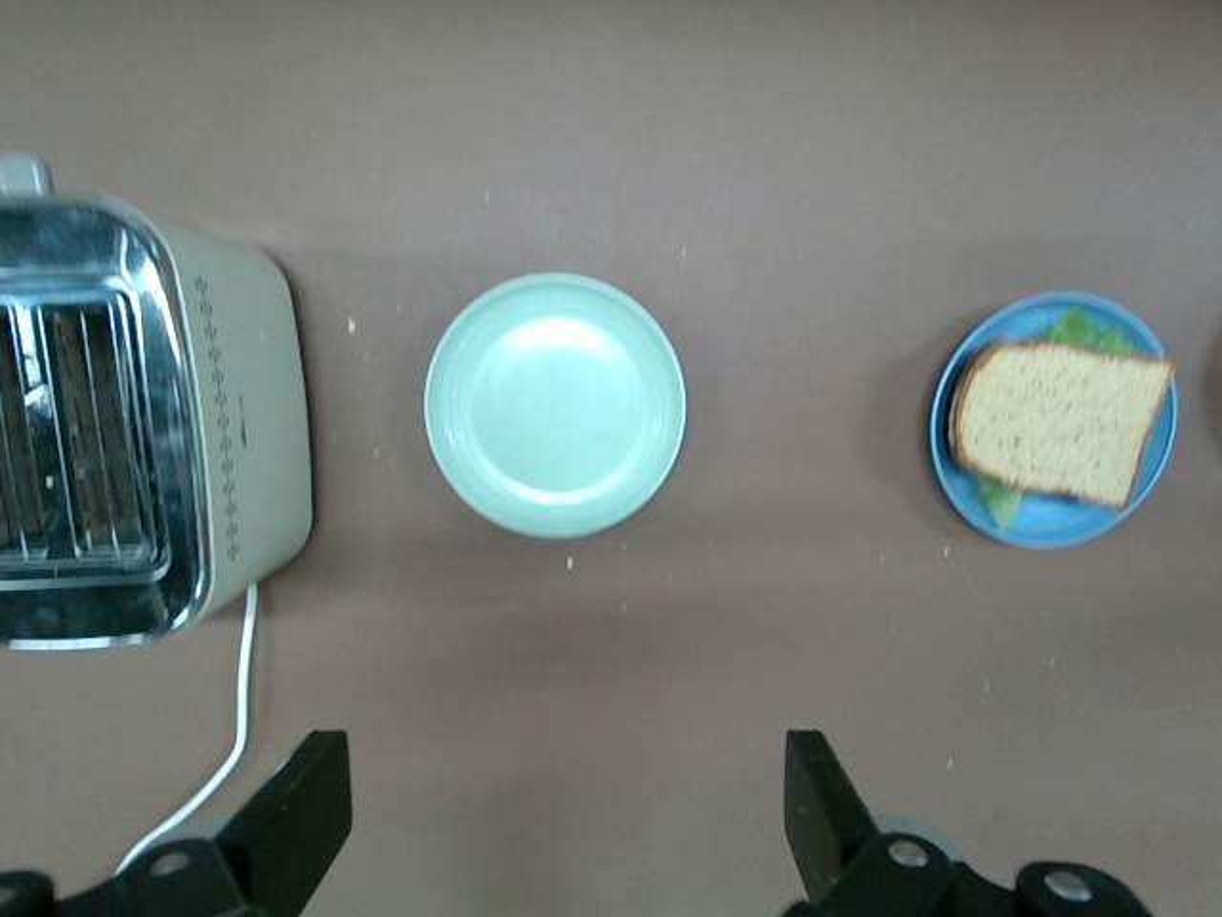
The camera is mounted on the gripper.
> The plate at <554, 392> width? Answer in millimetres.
198 millimetres.
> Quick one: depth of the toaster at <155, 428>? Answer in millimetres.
398 millimetres.
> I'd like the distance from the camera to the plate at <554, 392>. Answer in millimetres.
579 millimetres.
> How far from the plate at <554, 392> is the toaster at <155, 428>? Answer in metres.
0.273 metres.
